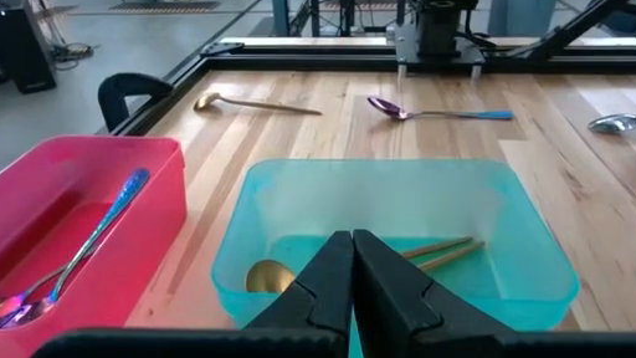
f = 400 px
1. Camera distance of the gold spoon at (x=272, y=279)? Report lengths in centimeters. Write absent for anything that's not in the picture.
26.5
